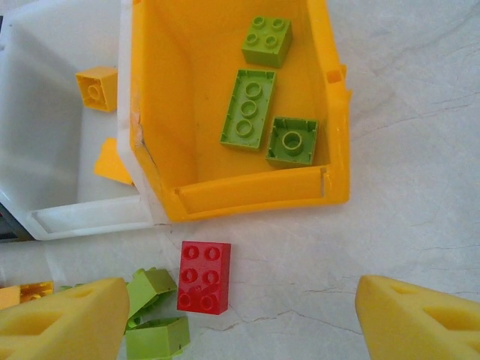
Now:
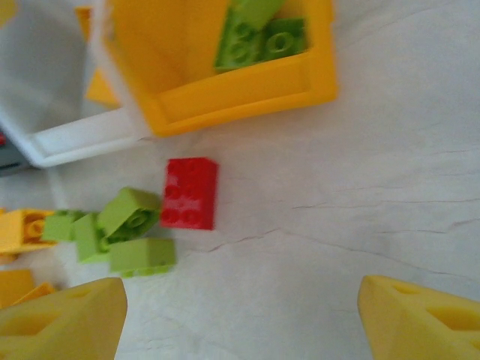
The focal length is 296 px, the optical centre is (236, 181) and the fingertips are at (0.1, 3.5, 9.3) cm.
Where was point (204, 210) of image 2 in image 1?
[221, 294]
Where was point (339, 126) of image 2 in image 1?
[345, 217]
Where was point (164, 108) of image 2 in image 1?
[184, 201]
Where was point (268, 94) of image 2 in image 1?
[287, 196]
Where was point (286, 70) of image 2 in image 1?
[305, 180]
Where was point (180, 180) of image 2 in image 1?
[196, 263]
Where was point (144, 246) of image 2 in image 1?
[165, 335]
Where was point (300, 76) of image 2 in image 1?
[317, 184]
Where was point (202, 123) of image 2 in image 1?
[222, 215]
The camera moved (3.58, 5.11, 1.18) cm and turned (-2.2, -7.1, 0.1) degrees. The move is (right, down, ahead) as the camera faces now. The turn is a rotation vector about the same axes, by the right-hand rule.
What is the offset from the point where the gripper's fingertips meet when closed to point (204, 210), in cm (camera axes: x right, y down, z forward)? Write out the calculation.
Same point in image 1: (221, 294)
Lens distortion: small
Corrected for the turn = (221, 294) rotated by (2.2, 7.1, -0.1) degrees = (258, 281)
Shift in y = 281 - 210 = 71 px
Pixels from centre = 281 - 181 = 100 px
Depth = (focal length * move down - pixels from centre * move ahead) / shift = (296 * 5.11 - 100 * 1.18) / 71 = (1512.56 - 118) / 71 = 1394.56 / 71 = 19.6 cm
Right of the camera = (x - centre x) * depth / focal length = (204 - 236) * 19.6 / 296 = -2.1 cm
Down from the camera = (y - centre y) * depth / focal length = (210 - 181) * 19.6 / 296 = 1.9 cm
From the fingertips = (right, down, depth) - fingertips = (-2.1, 1.9, 19.6) - (0.1, 3.5, 9.3) = (-2.2, -1.6, 10.3) cm
Would closing now pinch that exact spot? no
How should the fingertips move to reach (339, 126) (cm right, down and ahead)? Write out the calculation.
Same point in image 1: (345, 217)
Lens distortion: small
Corrected for the turn = (345, 217) rotated by (2.2, 7.1, -0.1) degrees = (388, 207)
Shift in y = 207 - 126 = 81 px
Pixels from centre = 207 - 181 = 26 px
Depth = (focal length * move down - pixels from centre * move ahead) / shift = (296 * 5.11 - 26 * 1.18) / 81 = (1512.56 - 30.68) / 81 = 1481.88 / 81 = 18.3 cm
Right of the camera = (x - centre x) * depth / focal length = (339 - 236) * 18.3 / 296 = 6.4 cm
Down from the camera = (y - centre y) * depth / focal length = (126 - 181) * 18.3 / 296 = -3.4 cm
From the fingertips = (right, down, depth) - fingertips = (6.4, -3.4, 18.3) - (0.1, 3.5, 9.3) = (6.3, -6.9, 9.0) cm
Would closing now pinch that exact spot? no
